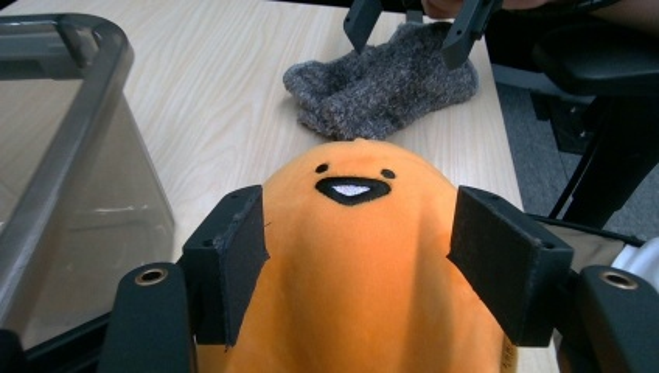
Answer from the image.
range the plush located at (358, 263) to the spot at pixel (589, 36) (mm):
368
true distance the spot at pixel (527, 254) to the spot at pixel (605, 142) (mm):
469
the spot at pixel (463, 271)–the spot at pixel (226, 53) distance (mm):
357
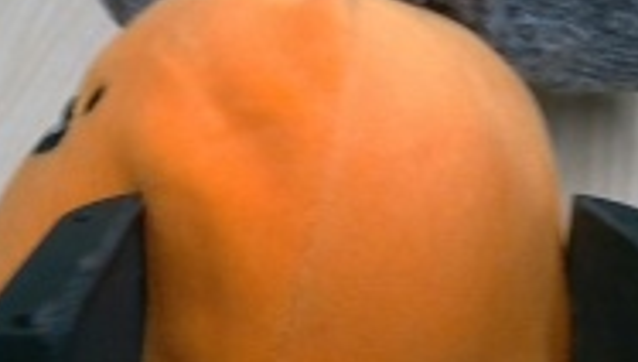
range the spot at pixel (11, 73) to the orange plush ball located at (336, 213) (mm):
259
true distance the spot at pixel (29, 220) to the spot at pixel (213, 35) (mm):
36
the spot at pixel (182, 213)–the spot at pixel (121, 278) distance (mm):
10
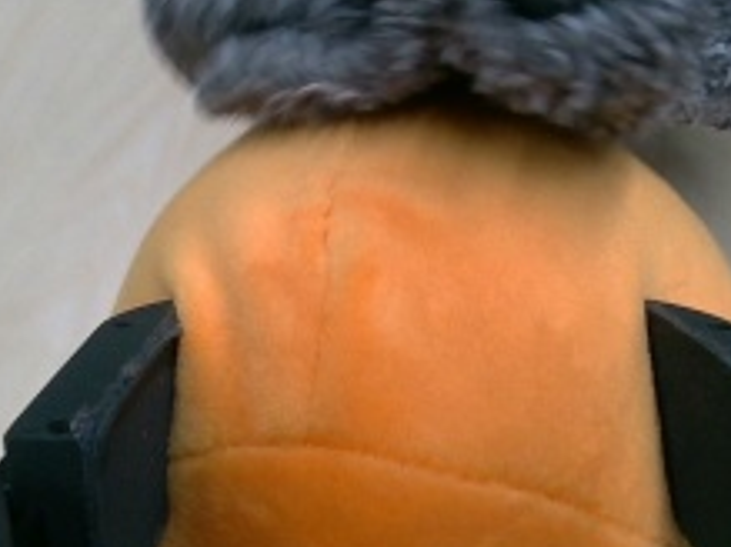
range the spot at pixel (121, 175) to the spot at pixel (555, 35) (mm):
217
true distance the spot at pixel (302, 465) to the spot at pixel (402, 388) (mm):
14
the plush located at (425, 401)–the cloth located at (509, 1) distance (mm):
50
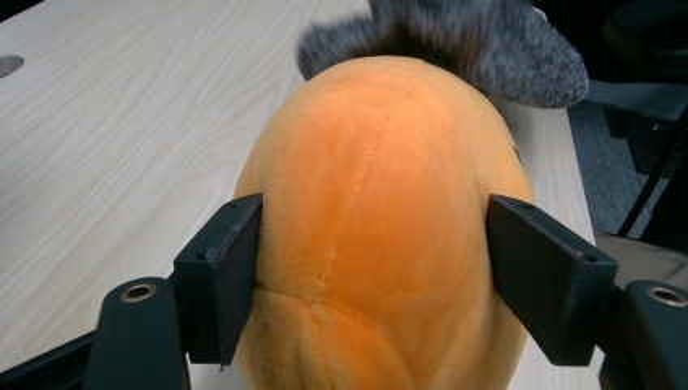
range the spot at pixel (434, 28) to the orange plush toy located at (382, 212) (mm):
102
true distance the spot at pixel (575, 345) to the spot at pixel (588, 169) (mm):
1282
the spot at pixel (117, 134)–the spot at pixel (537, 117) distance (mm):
323
